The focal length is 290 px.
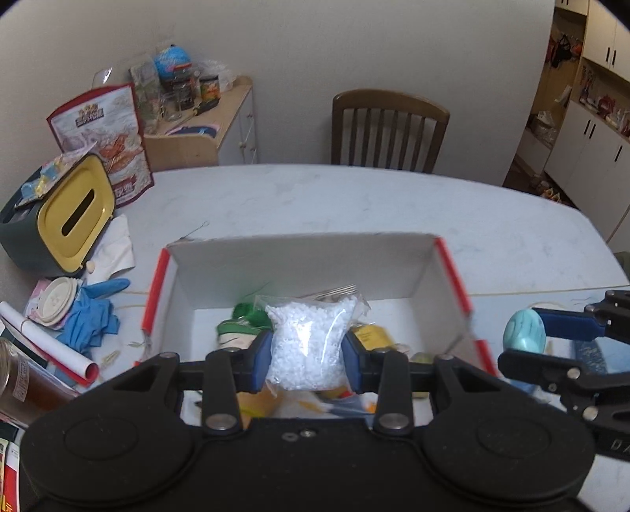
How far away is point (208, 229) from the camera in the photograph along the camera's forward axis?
0.428 m

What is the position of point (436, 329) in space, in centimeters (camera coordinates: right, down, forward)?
(13.2, 6.3, 28.1)

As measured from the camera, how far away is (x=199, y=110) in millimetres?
692

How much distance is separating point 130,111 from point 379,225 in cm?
45.9

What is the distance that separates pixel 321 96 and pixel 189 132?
601mm

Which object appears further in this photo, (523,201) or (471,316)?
(523,201)

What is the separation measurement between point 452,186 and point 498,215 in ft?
0.373

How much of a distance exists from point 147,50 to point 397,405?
1.110 meters

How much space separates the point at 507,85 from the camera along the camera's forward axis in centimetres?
86.7

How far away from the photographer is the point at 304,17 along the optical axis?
0.737 m

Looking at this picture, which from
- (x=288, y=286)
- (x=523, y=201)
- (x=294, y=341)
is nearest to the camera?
(x=294, y=341)

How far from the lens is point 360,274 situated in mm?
313

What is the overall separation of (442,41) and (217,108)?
0.864 meters

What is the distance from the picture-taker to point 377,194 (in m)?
0.497

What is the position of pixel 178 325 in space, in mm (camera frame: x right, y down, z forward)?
(-132, 57, 273)

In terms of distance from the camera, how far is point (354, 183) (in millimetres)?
516

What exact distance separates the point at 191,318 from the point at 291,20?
1.013 m

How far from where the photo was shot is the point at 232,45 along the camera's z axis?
798 millimetres

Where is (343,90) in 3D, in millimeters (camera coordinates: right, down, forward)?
(129, -677, 963)

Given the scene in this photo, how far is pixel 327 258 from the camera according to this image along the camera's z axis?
292mm

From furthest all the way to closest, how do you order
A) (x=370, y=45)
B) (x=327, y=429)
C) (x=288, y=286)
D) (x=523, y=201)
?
(x=370, y=45), (x=523, y=201), (x=288, y=286), (x=327, y=429)

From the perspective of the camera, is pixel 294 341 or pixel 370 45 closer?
pixel 294 341

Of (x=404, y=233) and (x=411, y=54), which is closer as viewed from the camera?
(x=404, y=233)
